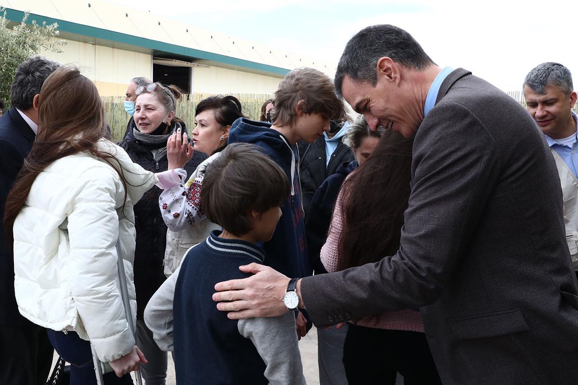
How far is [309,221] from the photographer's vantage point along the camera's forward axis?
263 centimetres

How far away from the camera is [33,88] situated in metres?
2.60

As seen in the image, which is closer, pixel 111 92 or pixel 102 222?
pixel 102 222

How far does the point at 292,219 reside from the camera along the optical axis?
2201 millimetres

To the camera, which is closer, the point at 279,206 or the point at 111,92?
the point at 279,206

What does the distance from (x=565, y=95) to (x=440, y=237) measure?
249 cm

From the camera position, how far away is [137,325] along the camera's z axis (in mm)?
3064

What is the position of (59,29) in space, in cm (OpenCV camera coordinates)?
(-632, -449, 1402)

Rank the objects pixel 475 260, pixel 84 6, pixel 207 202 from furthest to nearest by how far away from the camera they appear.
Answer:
1. pixel 84 6
2. pixel 207 202
3. pixel 475 260

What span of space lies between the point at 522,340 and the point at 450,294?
231 millimetres

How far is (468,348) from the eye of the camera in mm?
1521

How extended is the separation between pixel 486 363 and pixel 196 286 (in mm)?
932

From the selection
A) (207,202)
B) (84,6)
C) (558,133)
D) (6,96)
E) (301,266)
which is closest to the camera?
(207,202)

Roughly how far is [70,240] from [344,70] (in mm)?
1206

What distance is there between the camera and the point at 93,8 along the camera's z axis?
51.5ft

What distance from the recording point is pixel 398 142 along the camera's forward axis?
189cm

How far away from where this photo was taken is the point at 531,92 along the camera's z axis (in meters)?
3.43

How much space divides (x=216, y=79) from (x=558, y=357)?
738 inches

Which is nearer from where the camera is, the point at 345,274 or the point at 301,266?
the point at 345,274

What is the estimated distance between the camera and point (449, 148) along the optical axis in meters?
1.41

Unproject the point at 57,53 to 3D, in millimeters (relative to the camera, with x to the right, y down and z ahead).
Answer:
(-6273, -3759, 13766)

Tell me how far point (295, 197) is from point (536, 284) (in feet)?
3.97

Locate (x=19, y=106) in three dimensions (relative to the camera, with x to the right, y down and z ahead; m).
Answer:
(-1.39, -0.44, 2.62)
